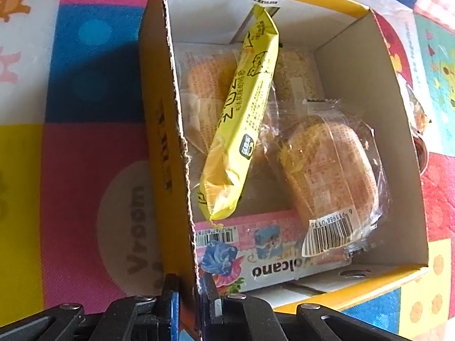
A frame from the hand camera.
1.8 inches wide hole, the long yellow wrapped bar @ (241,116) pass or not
Yep.
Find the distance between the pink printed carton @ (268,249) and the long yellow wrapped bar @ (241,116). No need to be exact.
3 inches.
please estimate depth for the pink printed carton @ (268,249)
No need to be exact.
8 inches.
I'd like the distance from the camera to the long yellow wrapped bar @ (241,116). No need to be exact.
6 inches.
